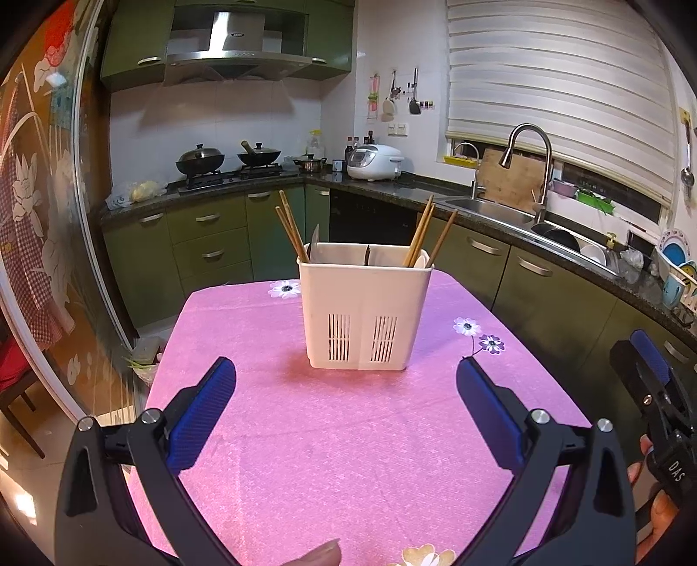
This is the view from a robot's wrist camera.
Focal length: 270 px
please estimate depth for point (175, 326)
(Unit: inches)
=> 16 in
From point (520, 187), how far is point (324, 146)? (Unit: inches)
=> 64 in
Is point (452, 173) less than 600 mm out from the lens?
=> no
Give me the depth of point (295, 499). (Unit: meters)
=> 0.19 m
